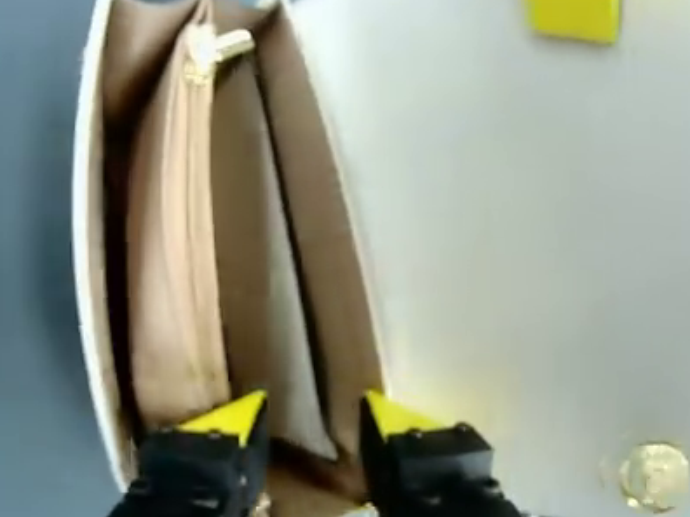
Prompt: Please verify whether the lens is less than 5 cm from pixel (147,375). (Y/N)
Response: N

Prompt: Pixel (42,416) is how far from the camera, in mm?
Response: 127 mm

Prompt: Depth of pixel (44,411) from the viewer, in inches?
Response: 5.0 in

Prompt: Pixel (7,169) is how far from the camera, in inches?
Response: 4.8 in

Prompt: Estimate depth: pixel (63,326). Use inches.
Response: 5.7 in

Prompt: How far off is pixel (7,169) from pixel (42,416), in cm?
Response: 12.7 cm

